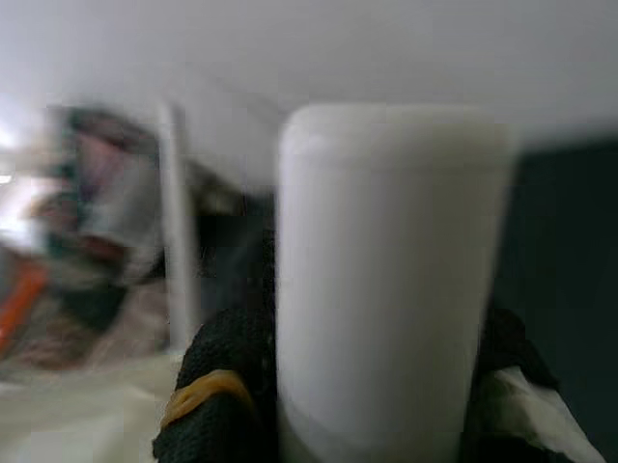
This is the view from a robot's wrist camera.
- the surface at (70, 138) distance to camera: 34.2 inches
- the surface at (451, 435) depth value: 2.4 inches
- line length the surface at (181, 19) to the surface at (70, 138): 21.3 inches
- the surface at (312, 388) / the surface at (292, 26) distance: 16.2 inches
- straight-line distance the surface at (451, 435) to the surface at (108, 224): 38.4 inches
